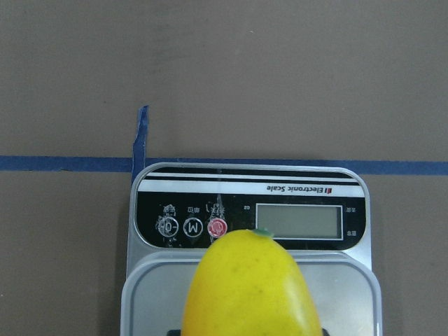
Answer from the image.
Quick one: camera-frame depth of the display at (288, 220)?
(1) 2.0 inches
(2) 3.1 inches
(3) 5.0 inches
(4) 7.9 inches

4

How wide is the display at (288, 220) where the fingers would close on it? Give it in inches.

0.8 inches

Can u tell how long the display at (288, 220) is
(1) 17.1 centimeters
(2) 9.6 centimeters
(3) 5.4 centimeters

3

